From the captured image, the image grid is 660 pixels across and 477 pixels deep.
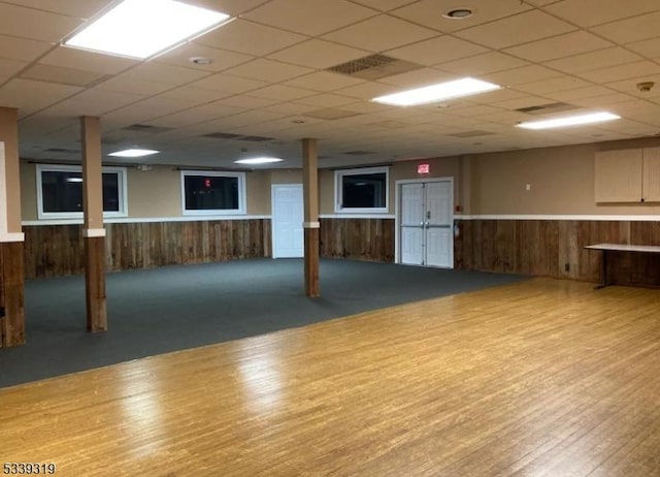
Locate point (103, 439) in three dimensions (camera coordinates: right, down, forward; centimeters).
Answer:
(-132, 117, 305)

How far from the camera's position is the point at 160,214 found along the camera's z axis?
12383mm

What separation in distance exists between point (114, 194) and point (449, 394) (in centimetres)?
1010

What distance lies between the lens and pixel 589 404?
3.52 metres

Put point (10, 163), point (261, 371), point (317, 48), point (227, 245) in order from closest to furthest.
point (317, 48) → point (261, 371) → point (10, 163) → point (227, 245)

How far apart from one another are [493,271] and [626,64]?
6842 mm

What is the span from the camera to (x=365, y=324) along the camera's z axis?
6023mm

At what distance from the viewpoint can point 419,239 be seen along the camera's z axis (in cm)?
1205

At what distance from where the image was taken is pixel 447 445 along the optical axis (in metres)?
2.92

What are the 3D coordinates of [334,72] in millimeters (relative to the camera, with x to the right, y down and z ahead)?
(38, -1360, 4312)

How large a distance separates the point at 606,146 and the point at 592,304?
3.28 m

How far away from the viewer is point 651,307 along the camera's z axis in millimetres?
6895

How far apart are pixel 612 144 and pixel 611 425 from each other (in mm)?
7049

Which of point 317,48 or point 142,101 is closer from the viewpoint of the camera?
point 317,48

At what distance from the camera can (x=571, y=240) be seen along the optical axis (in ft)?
31.2

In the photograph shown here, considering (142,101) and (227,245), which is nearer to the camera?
(142,101)

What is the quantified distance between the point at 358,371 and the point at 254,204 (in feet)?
33.3

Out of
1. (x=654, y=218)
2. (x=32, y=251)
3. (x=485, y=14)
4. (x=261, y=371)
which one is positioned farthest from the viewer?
(x=32, y=251)

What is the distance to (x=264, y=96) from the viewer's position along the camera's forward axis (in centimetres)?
516

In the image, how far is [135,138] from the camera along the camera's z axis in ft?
26.5

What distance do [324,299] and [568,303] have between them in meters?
3.39

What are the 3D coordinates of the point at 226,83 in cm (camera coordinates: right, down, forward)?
(-91, -136, 460)

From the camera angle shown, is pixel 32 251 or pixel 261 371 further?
pixel 32 251
